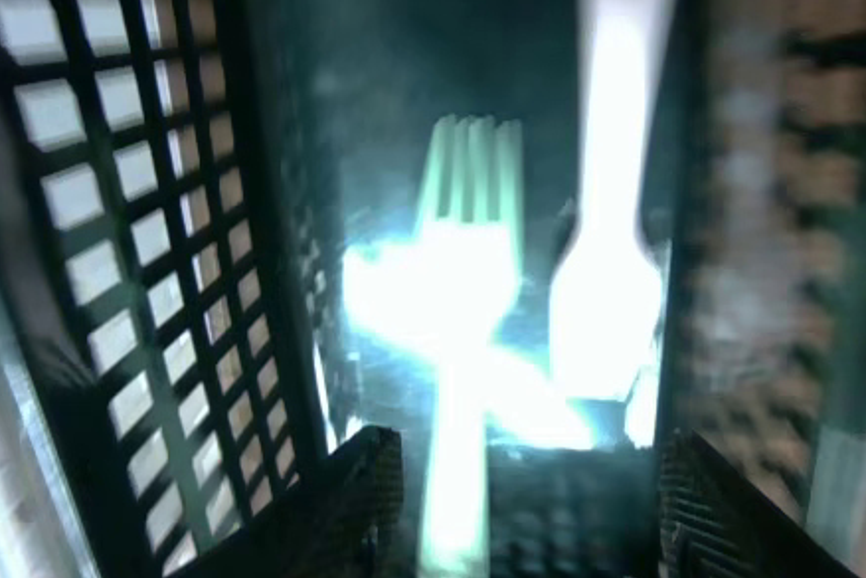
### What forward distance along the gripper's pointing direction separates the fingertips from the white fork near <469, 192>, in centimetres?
7.8 centimetres

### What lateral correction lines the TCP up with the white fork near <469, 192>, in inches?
left: 0.6 inches

